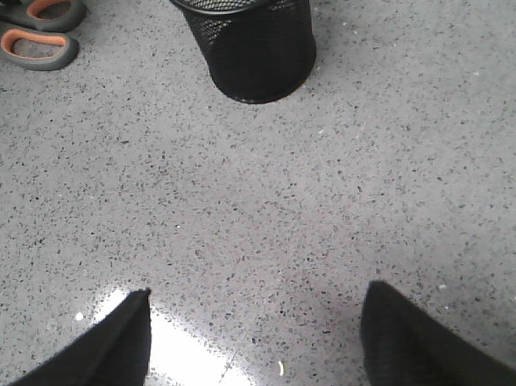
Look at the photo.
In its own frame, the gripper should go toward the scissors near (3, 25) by 22 centimeters left and 8 centimeters up.
